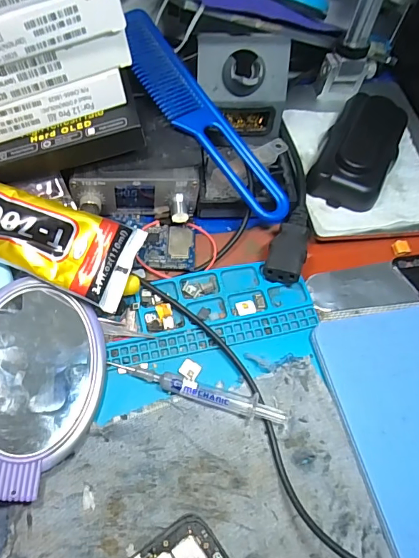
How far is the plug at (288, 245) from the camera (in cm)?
28.3
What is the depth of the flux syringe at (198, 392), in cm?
24.6
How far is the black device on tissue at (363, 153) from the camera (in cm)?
30.9
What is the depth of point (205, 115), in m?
0.29
